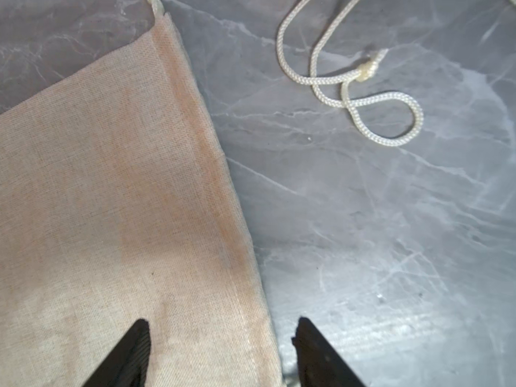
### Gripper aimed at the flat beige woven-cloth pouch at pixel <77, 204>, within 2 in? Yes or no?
no

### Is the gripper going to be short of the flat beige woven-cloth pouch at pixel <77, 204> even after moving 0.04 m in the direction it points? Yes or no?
yes

